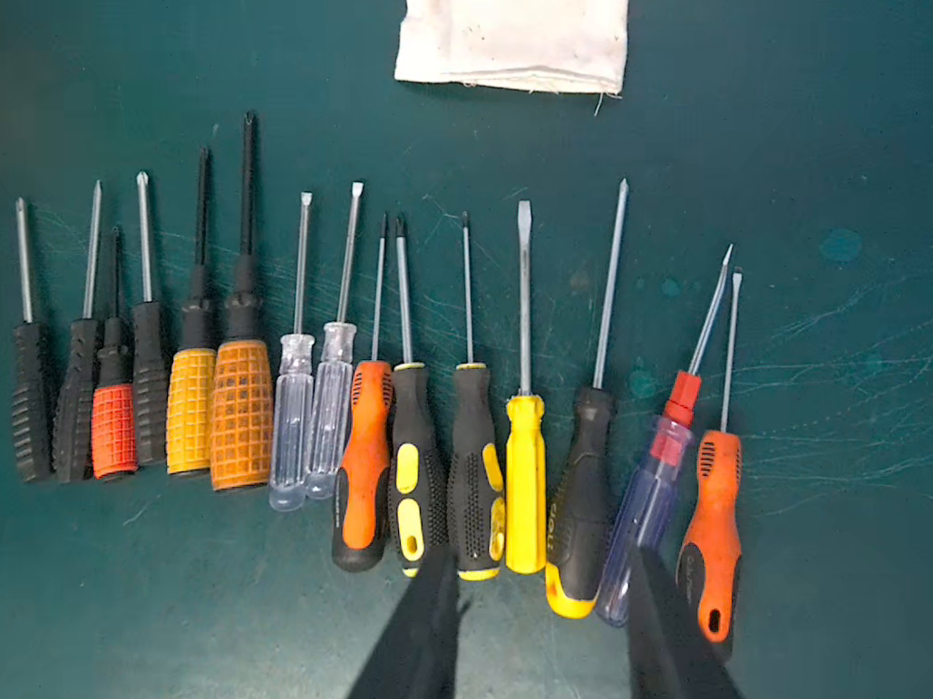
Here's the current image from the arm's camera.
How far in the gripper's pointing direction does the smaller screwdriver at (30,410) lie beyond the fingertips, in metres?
0.174 metres
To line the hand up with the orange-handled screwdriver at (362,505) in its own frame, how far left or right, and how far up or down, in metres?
0.078 metres left and 0.122 metres down
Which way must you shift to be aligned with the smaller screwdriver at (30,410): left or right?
left
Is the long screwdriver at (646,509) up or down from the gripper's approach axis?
down
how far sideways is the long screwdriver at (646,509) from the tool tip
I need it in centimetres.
4.7 centimetres right
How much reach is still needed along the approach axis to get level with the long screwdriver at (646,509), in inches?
5.2 inches
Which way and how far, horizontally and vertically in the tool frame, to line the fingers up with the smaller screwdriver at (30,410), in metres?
0.250 metres left and 0.107 metres down
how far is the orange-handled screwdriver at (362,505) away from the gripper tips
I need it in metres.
0.197 metres
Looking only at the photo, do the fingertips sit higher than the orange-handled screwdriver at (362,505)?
no
